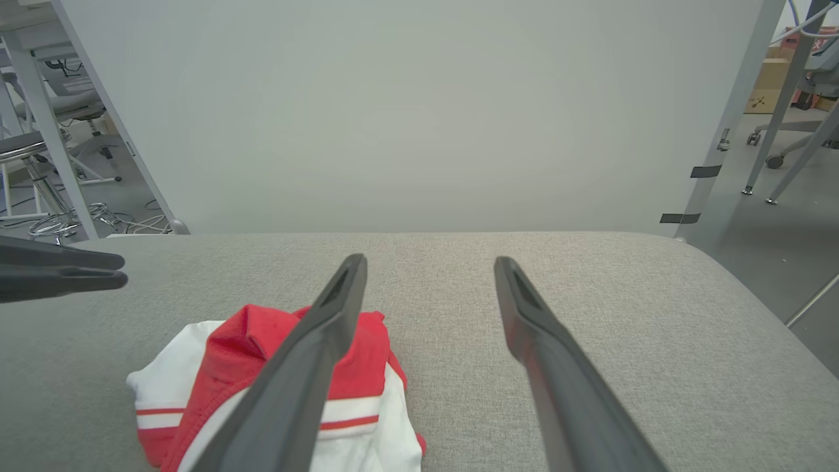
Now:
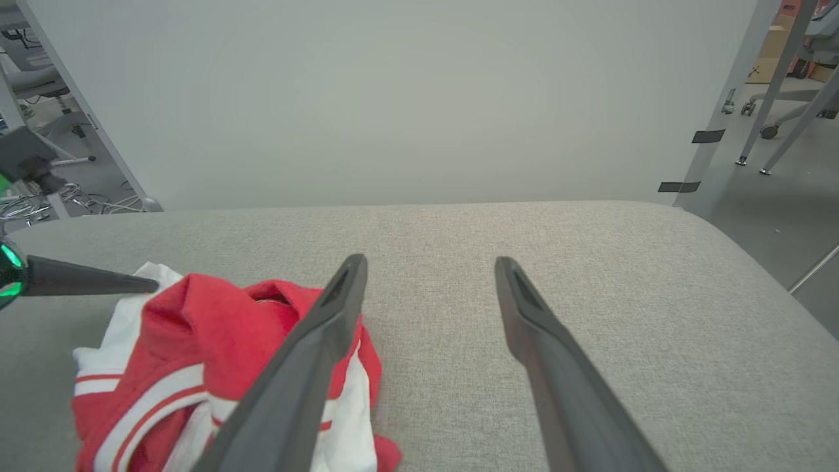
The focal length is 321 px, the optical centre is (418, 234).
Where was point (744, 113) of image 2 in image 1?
[750, 143]
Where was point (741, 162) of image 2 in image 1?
[746, 192]
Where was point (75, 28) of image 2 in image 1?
[121, 66]
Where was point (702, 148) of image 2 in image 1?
[701, 182]
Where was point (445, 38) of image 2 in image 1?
[457, 82]
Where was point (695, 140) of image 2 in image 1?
[693, 175]
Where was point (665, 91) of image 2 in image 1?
[662, 130]
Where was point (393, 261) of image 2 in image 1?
[409, 286]
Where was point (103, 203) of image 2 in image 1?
[127, 222]
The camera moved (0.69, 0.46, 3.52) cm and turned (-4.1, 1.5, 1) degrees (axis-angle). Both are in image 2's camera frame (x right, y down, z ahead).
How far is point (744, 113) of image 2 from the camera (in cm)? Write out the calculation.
In image 1: (750, 143)
Lens distortion: too large to triangulate
Estimated depth ~ 173.9 cm
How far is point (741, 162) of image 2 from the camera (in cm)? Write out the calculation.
In image 1: (746, 192)
Lens distortion: too large to triangulate
Estimated depth ~ 136.7 cm
